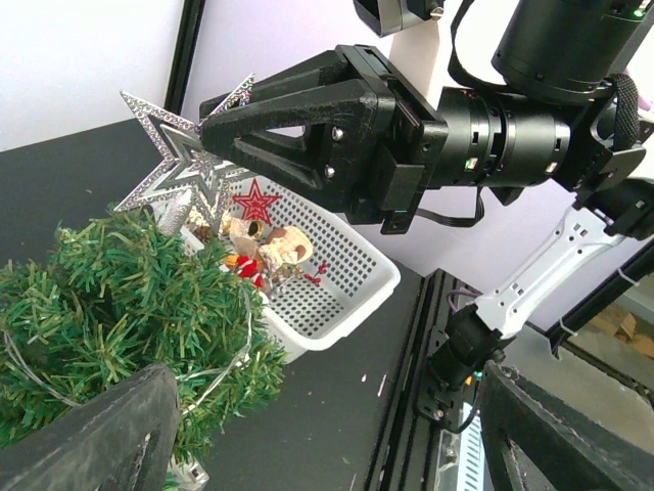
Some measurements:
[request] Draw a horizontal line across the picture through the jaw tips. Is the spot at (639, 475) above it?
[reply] no
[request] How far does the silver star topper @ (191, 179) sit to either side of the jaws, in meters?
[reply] left 0.072
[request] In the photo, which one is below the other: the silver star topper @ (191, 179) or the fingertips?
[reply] the fingertips
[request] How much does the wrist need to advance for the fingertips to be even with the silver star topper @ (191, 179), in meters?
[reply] 0.125
